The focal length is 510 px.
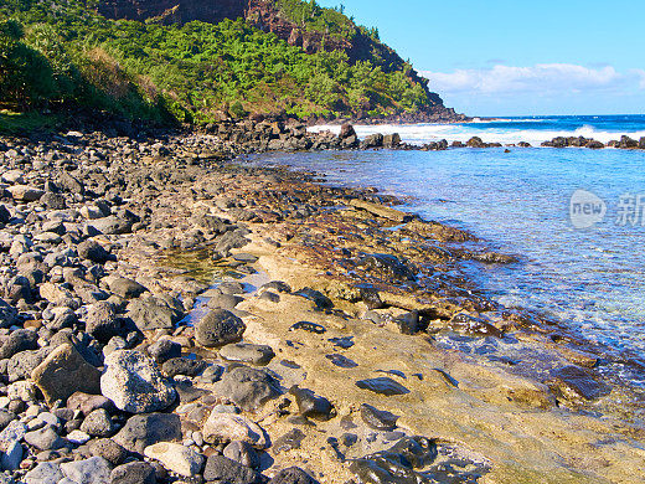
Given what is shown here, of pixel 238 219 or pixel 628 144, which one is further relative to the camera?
pixel 628 144

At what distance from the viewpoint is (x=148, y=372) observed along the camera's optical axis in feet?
18.7

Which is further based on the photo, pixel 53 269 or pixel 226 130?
pixel 226 130

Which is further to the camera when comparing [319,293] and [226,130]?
[226,130]

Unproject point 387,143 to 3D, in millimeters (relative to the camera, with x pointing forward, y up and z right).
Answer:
(60317, 12002, 7934)

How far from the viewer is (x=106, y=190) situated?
18329 millimetres

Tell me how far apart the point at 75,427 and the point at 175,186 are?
16.7 m

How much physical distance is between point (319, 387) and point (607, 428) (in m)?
3.18

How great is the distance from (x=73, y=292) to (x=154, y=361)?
2.84m

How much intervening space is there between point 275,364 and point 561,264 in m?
7.67

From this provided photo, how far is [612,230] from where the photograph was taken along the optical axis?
1488cm

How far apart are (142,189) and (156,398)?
50.8ft

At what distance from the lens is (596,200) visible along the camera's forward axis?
2068 cm

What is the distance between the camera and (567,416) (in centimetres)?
570

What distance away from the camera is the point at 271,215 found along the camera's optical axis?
15645mm

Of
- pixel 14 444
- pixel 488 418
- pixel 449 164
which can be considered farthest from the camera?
pixel 449 164

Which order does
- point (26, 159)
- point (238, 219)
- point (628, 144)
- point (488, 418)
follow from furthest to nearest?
point (628, 144), point (26, 159), point (238, 219), point (488, 418)

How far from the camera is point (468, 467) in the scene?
474cm

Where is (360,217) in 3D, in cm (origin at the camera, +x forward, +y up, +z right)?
(1625, 80, 124)

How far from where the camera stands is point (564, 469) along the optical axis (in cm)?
473

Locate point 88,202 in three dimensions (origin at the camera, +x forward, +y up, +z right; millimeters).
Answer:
(14979, 1162, -6746)

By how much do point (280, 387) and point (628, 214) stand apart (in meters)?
16.6

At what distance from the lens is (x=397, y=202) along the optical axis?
20.1m
